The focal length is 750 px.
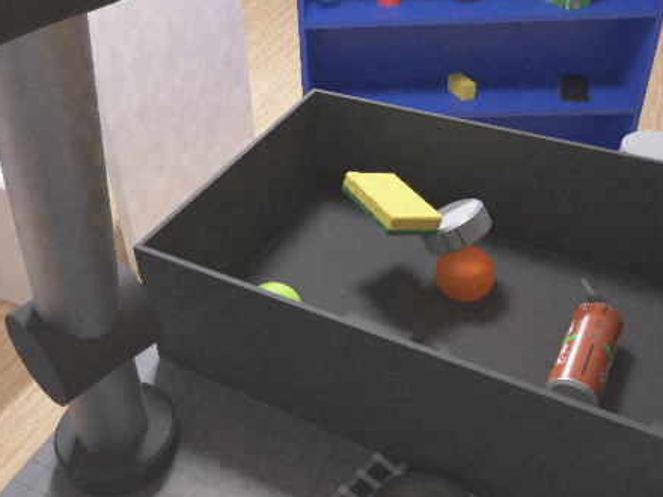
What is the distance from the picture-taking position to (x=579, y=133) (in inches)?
87.44

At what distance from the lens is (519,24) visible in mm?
2015

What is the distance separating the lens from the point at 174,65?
7.177 ft

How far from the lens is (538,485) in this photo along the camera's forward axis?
696 mm

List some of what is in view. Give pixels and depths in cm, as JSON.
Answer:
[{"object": "sponge", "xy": [392, 204], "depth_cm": 88.8}, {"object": "can", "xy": [458, 228], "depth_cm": 89.8}]

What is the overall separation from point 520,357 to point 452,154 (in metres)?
0.286

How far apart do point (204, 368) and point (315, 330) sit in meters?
0.201

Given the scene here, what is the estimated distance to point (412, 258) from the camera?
102.3 centimetres

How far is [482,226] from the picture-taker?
35.79 inches

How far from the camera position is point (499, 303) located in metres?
0.951

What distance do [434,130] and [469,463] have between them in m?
0.451

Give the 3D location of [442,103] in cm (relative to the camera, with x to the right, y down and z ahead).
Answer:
(29.3, -38.9, 200.4)

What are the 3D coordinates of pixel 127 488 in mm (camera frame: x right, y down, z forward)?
(-203, 238, 745)

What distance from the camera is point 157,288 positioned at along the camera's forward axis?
81.3 centimetres

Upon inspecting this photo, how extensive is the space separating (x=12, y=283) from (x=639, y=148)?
5.903ft
